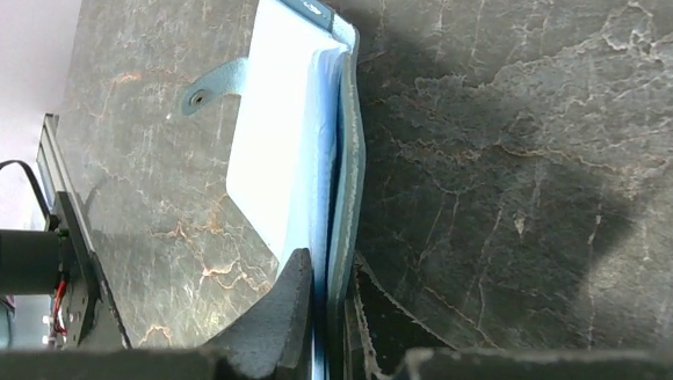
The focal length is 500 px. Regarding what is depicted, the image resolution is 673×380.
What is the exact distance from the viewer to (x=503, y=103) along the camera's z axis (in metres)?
0.14

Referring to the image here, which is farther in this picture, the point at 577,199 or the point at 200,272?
the point at 200,272

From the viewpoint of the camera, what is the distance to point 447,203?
15.3cm

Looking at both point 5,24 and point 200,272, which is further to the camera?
point 5,24

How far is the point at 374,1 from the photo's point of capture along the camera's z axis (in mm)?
188

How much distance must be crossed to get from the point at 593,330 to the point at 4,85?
2.517 ft

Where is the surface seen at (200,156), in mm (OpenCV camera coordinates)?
(-80, -19, 294)

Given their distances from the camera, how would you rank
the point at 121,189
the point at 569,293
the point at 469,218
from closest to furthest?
1. the point at 569,293
2. the point at 469,218
3. the point at 121,189

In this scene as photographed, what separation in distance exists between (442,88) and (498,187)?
0.125 ft

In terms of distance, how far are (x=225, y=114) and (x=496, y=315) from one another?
0.19m

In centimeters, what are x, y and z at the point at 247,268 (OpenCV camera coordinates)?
(-4.3, 3.8, 24.0)

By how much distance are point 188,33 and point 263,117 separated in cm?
14.7

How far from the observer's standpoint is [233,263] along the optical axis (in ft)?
0.82

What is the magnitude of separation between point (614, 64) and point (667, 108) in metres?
0.02

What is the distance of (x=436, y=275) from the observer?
153mm

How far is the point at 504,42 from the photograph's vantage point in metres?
0.14

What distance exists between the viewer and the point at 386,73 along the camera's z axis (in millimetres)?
179

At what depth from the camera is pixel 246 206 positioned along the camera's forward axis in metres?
0.23

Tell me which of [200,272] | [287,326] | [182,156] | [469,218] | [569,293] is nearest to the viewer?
[287,326]

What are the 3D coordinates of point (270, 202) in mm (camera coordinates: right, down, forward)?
(-27, 5, 207)

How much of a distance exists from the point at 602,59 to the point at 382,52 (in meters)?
0.08

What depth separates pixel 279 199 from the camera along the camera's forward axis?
0.20 metres

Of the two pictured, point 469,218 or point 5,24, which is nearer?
point 469,218
